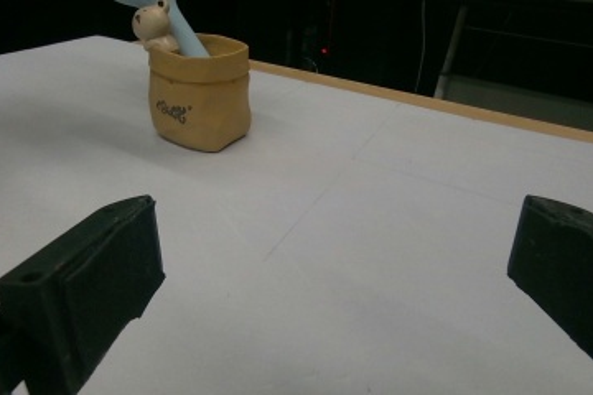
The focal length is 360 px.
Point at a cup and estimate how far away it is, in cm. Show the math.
Position in the image: (200, 91)
Opposite edges: (148, 94), (247, 91)
Size in pixels = sqrt((247 - 148)^2 + (94 - 91)^2) = 99 px
True size ≈ 7.8 cm
Distance = focal length * true size / size in pixels = 360 * 7.8 / 99 = 28.4 cm
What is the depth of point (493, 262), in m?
0.204
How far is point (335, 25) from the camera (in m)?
1.840
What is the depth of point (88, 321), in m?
0.064
